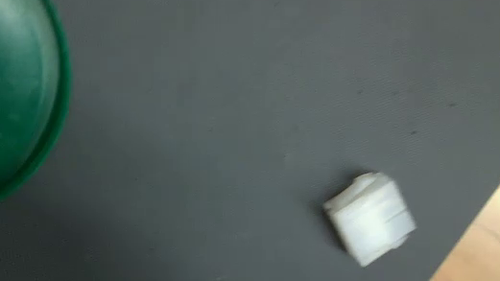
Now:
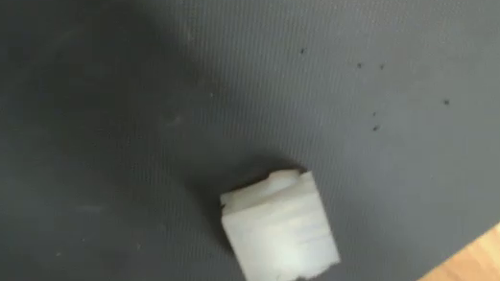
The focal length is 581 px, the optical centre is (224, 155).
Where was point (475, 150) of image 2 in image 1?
[478, 134]
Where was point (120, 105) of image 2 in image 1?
[250, 153]
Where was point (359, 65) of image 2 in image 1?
[395, 94]
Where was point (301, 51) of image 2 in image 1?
[358, 92]
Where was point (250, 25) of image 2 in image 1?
[325, 82]
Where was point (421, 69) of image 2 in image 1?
[433, 88]
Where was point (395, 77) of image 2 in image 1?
[419, 96]
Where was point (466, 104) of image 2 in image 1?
[466, 104]
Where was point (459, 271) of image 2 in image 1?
[487, 224]
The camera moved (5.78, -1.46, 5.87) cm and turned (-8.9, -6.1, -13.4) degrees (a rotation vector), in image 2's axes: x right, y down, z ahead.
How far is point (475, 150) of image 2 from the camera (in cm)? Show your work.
Same point in image 1: (478, 134)
Lens distortion: small
With the camera's turn undone = (478, 134) rotated by (8.9, 6.1, 13.4) degrees = (567, 111)
Disparity in x = 567 − 475 = 92 px
Pixels from centre = 567 − 224 = 343 px
Depth = (focal length × move right − pixels from centre × move ahead) ÷ disparity = (581 × 5.78 − 343 × 5.87) ÷ 92 = (3358.18 − 2013.41) ÷ 92 = 1344.77 ÷ 92 = 14.6 cm
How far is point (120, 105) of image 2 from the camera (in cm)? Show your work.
Same point in image 1: (250, 153)
Lens distortion: small
With the camera's turn undone = (250, 153) rotated by (8.9, 6.1, 13.4) degrees = (323, 76)
Disparity in x = 323 − 120 = 203 px
Pixels from centre = 323 − 224 = 99 px
Depth = (focal length × move right − pixels from centre × move ahead) ÷ disparity = (581 × 5.78 − 99 × 5.87) ÷ 203 = (3358.18 − 581.13) ÷ 203 = 2777.05 ÷ 203 = 13.7 cm
